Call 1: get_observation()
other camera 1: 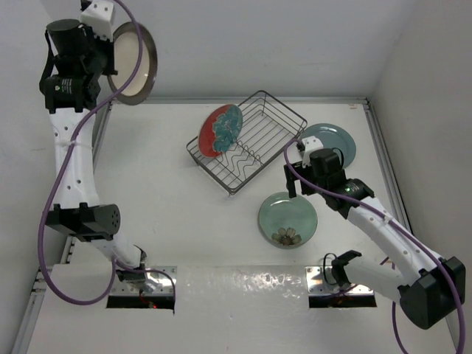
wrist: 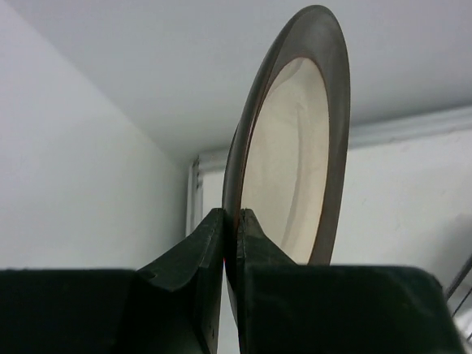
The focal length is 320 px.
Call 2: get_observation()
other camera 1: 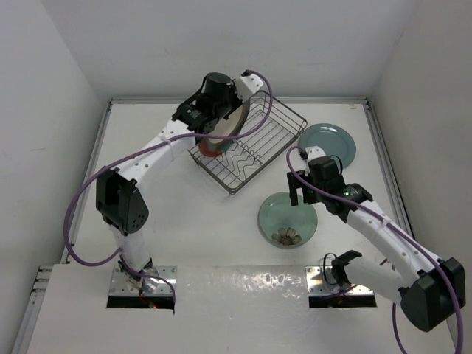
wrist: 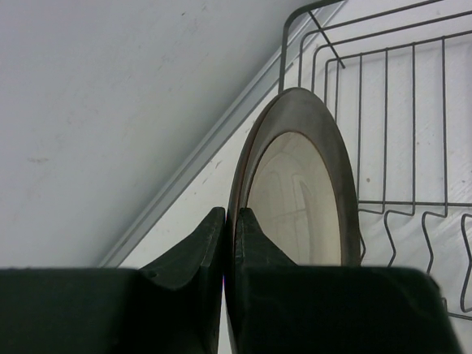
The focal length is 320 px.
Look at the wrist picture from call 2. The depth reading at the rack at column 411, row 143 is 14.2 inches.
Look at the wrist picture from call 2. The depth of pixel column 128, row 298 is 1.5 inches.
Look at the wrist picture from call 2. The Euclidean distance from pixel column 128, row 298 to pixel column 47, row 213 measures 22.6 inches.
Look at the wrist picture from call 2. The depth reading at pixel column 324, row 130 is 9.7 inches.
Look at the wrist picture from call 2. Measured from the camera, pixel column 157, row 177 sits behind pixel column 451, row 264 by 10.9 inches.
